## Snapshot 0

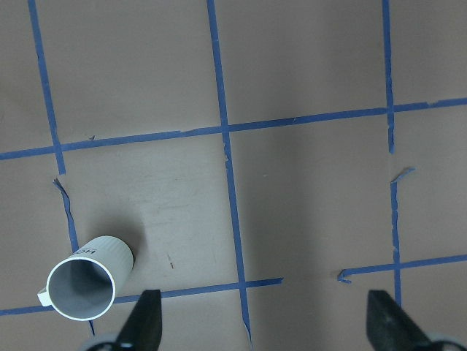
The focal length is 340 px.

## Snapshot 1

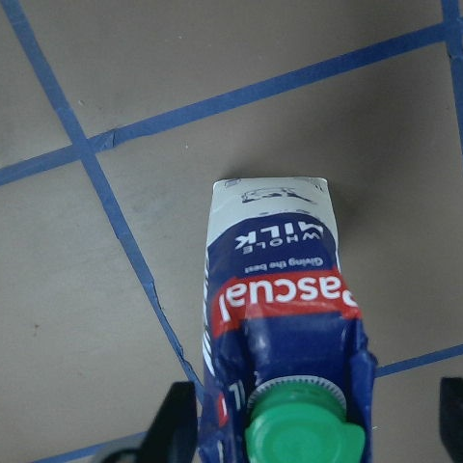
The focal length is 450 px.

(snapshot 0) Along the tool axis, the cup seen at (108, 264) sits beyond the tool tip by 24.6 centimetres.
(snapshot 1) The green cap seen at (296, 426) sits 3.4 centimetres from the gripper's fingertips.
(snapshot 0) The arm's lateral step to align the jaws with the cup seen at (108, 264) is 17.0 centimetres left.
